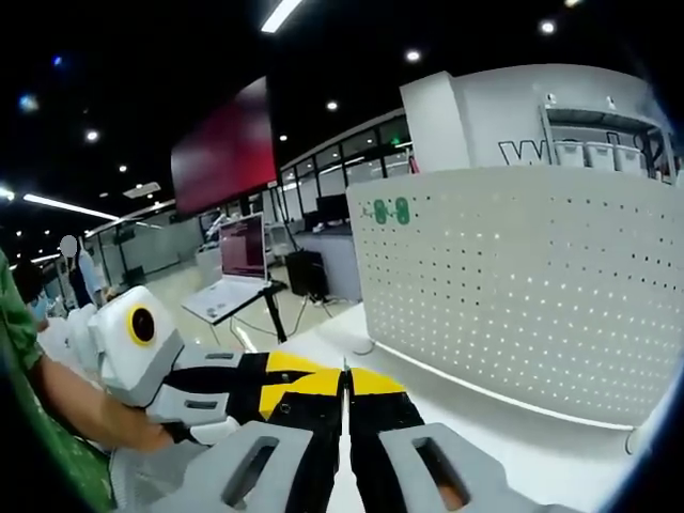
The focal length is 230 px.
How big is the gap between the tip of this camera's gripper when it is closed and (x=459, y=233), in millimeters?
238

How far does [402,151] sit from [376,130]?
0.697 metres

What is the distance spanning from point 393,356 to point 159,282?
628.8 centimetres

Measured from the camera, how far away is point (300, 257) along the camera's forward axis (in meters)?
2.673

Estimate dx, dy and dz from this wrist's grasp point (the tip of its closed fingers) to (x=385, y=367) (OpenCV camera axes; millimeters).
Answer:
(74, 165, 317)

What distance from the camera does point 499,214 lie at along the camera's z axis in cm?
23.0

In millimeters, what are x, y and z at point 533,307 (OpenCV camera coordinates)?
(248, 56, 217)

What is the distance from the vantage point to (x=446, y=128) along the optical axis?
2040mm

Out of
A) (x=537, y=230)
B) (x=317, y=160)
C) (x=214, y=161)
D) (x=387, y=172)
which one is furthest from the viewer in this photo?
(x=317, y=160)

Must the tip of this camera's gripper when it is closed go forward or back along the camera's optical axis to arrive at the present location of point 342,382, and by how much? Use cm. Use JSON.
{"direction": "back", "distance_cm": 3.8}

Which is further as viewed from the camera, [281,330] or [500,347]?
[281,330]

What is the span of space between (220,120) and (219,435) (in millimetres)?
801

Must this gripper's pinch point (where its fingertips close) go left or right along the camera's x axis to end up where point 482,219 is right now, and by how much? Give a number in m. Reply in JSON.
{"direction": "right", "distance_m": 0.167}

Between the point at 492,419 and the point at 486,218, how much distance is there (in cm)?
31.8

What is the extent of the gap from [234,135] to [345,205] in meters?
2.526

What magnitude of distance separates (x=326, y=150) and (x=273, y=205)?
1.979m

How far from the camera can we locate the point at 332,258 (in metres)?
2.554

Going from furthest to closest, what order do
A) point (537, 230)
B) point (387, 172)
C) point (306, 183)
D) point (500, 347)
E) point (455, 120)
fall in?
point (306, 183) → point (387, 172) → point (455, 120) → point (500, 347) → point (537, 230)

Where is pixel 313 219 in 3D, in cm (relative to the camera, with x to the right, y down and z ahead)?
(-42.4, -59.4, 293.1)

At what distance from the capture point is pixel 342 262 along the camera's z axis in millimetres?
2460

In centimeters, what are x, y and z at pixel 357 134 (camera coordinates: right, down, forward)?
(23.4, -259.8, 395.9)

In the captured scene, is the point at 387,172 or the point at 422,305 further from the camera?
the point at 387,172

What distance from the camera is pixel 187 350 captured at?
0.139 meters

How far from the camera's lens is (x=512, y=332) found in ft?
0.818

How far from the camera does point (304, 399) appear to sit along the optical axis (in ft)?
0.242

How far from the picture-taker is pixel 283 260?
4.568 m
